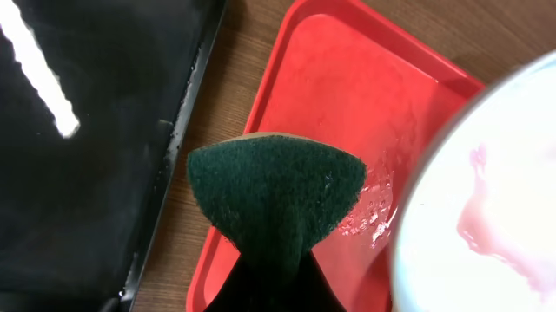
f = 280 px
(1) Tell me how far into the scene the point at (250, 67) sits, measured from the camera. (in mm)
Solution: About 219 mm from the camera.
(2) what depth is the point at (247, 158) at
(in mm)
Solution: Roughly 79 mm.
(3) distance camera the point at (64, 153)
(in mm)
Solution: Roughly 179 mm from the viewpoint.
